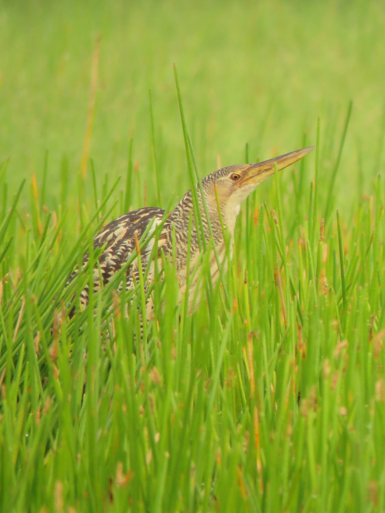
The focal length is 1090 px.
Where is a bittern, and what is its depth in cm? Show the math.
Location: (179, 222)
Endpoints: (72, 311), (313, 146)
Apparent size = √((313 - 72)² + (311 - 146)²) = 292 px
True size ≈ 36.0 cm
Distance = focal length × true size / apparent size = 1090 × 36.0 / 292 = 134.4 cm
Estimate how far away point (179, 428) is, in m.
0.937
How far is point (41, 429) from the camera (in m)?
0.930
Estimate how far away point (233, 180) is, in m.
1.353
